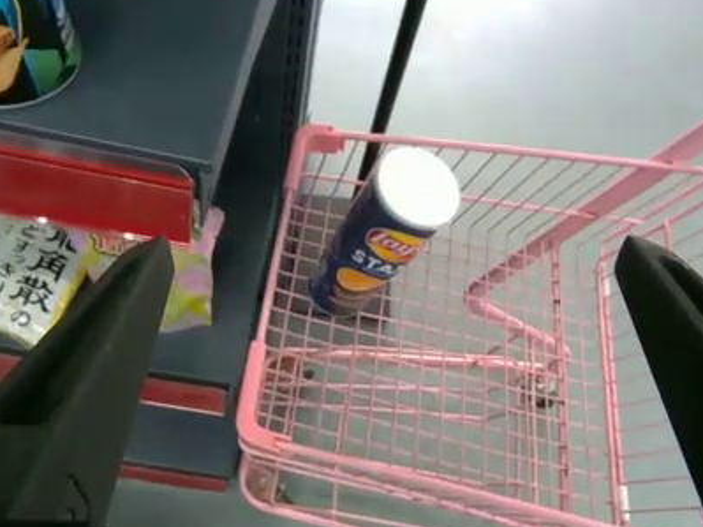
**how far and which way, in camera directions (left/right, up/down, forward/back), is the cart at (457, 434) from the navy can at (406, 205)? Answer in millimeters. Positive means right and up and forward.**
(+188, -369, +765)

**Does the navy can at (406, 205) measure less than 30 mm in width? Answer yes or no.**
No

